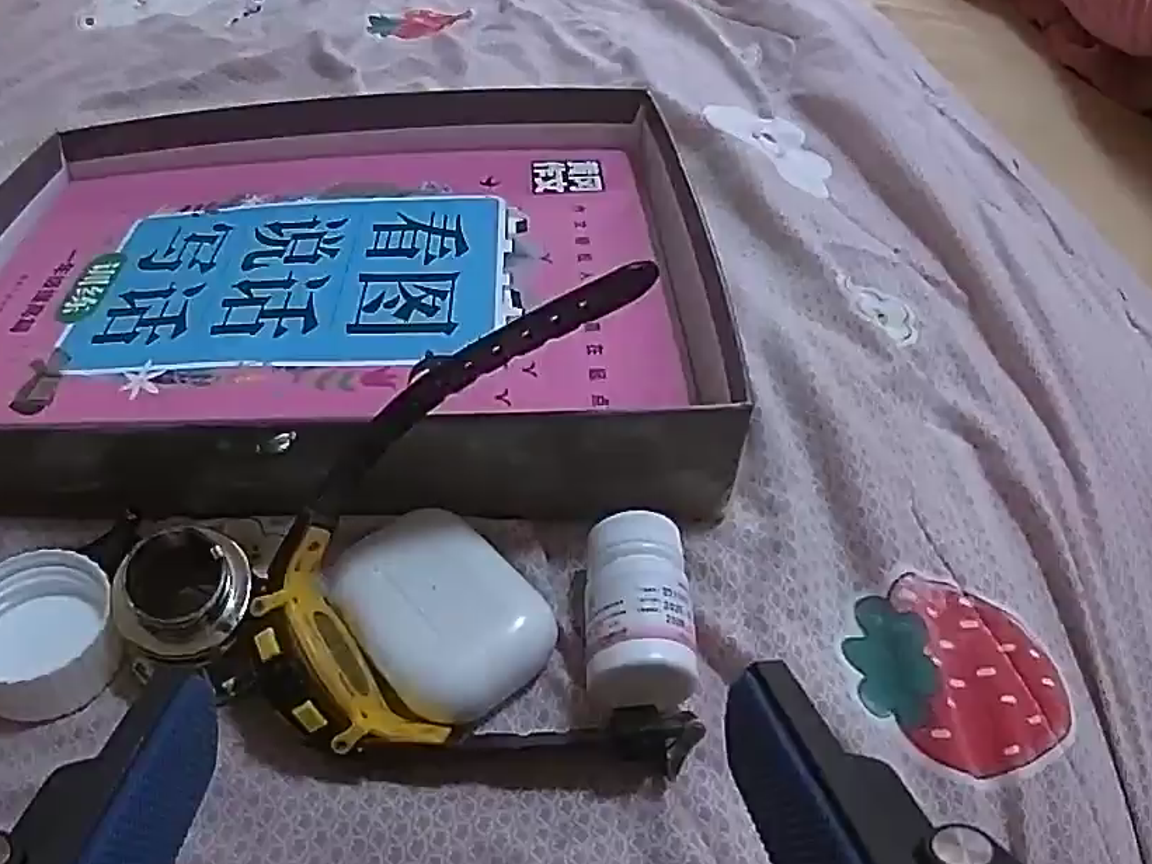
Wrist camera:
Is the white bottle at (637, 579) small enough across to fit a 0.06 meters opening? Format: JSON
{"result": true}
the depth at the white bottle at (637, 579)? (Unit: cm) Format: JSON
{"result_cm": 20.7}
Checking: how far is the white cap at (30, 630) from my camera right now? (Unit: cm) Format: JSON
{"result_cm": 21.5}
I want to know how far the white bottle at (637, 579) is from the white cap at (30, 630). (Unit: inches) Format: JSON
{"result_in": 6.5}
